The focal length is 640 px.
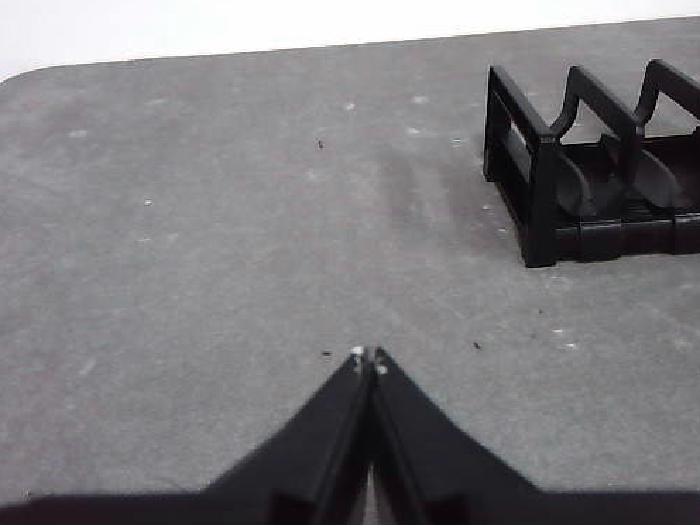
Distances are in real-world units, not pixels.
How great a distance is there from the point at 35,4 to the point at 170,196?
0.41 m

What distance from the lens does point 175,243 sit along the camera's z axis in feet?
1.33

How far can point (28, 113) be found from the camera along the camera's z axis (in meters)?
0.62

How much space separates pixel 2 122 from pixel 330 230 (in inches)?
15.10

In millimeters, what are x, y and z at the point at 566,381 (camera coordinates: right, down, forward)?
(97, 54, 288)

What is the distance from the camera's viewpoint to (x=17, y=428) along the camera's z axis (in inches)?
11.34

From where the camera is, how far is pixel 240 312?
0.34m

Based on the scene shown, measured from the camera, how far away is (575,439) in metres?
0.26

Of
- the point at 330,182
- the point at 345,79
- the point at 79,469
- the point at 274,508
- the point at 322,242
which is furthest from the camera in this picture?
the point at 345,79

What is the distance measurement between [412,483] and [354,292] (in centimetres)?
27.1

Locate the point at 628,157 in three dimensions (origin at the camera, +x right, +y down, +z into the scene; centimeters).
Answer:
(15.0, -5.6, 33.9)

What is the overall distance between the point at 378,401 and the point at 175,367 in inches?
8.92

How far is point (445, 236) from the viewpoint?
39.3 cm

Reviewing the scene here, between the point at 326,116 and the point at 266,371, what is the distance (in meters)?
0.32

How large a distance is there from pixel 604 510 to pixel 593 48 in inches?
27.87

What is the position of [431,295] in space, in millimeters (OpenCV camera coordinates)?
(44, 18, 346)

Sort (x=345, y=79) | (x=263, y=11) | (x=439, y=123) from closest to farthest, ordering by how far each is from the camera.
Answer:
(x=439, y=123)
(x=345, y=79)
(x=263, y=11)

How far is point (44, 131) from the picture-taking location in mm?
576

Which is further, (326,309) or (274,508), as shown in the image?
(326,309)

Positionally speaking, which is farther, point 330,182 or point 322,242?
point 330,182

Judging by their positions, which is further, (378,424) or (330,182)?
(330,182)

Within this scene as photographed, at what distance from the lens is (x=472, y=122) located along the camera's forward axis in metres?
0.54

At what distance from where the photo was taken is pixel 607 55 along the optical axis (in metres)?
0.65
